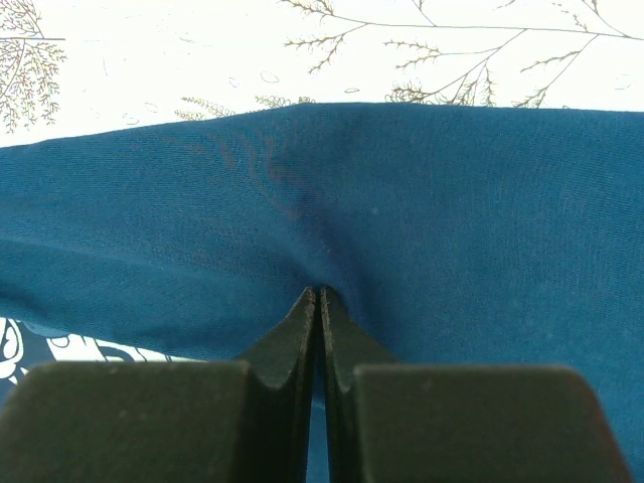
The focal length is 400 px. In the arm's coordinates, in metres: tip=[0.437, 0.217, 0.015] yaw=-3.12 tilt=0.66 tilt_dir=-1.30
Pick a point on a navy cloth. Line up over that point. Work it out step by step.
Navy cloth: at (475, 233)
Where the gripper would land: (318, 296)
Error right in the image ≈ 0.054 m
Error up in the image ≈ 0.027 m
Image right, in the arm's axes = (cos(yaw), sin(yaw)) = (cos(-3.12), sin(-3.12)) = (-1.000, -0.022)
Image up, in the arm's axes = (-sin(yaw), cos(yaw)) = (0.022, -1.000)
Move = error right · image right + error up · image up = 0.054 · (-1.000, -0.022) + 0.027 · (0.022, -1.000) = (-0.053, -0.028) m
Goal = tip + move = (0.437, 0.217) + (-0.053, -0.028) = (0.384, 0.189) m
Length of the move = √((-0.053)² + (-0.028)²) = 0.060 m
Lined up to begin with (within 0.02 m)? 0.060 ≥ 0.02, so no
